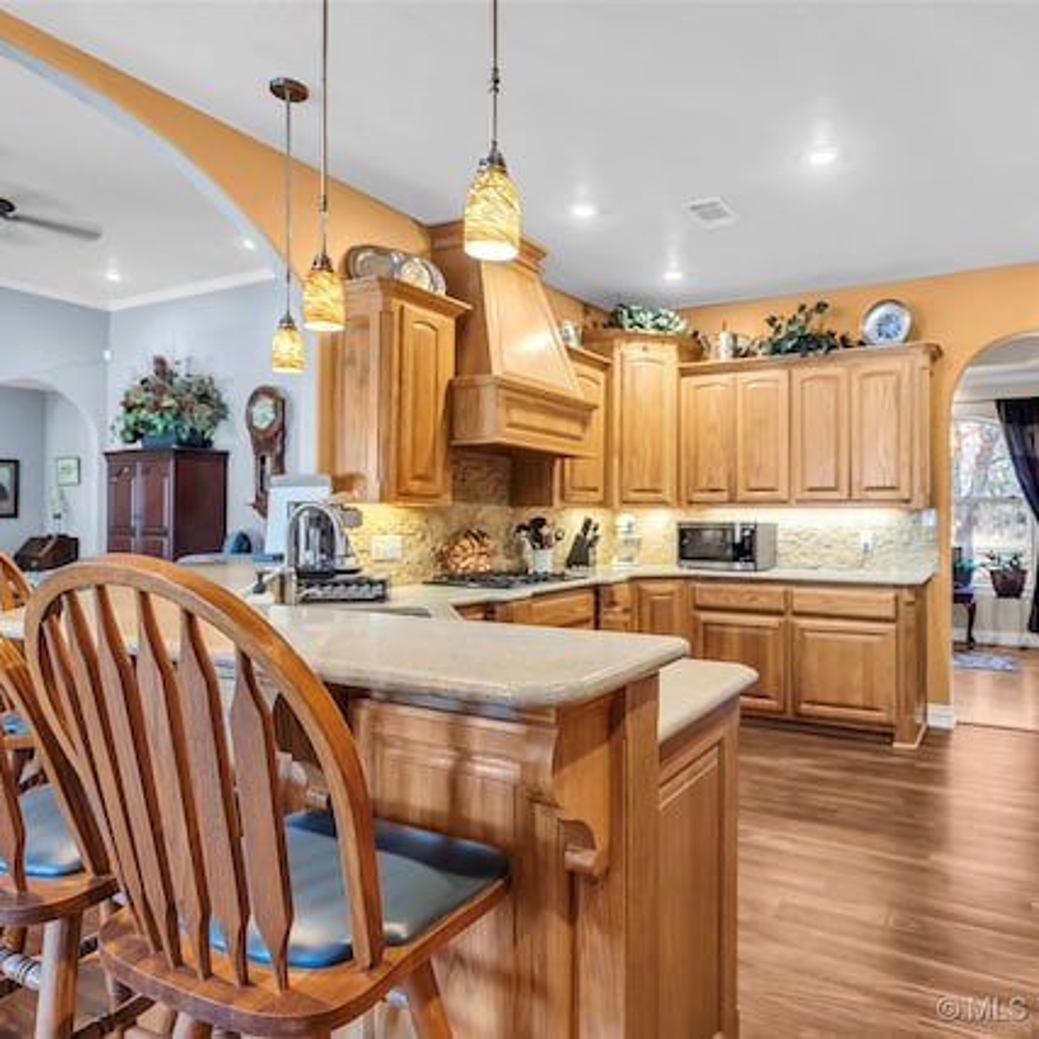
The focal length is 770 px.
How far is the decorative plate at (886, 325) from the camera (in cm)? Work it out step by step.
Edges: (860, 323), (912, 323)
Physical size ≈ 32.4 cm
Size in the image = 912 − 860 = 52 px
Depth = focal length × physical size ÷ size in the image = 770 × 32.4 ÷ 52 = 479.8 cm
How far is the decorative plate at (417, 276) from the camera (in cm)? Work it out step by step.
Edges: (395, 267), (447, 287)
Physical size ≈ 26.7 cm
Size in the image = √((447 − 395)² + (287 − 267)²) = 56 px
Depth = focal length × physical size ÷ size in the image = 770 × 26.7 ÷ 56 = 367.1 cm
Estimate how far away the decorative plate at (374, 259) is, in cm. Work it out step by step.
Edges: (343, 263), (398, 259)
Physical size ≈ 26.1 cm
Size in the image = √((398 − 343)² + (263 − 259)²) = 55 px
Depth = focal length × physical size ÷ size in the image = 770 × 26.1 ÷ 55 = 365.4 cm
